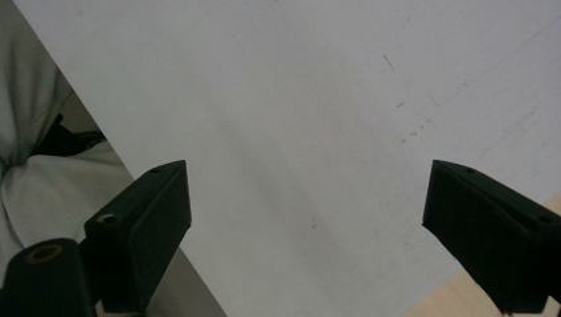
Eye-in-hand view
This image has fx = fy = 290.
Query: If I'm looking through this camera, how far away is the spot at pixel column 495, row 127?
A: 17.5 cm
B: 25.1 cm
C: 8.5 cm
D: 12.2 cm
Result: B
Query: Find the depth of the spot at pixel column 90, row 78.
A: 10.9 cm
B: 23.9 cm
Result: B
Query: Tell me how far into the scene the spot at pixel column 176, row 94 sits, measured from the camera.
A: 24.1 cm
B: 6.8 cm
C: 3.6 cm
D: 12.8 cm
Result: A
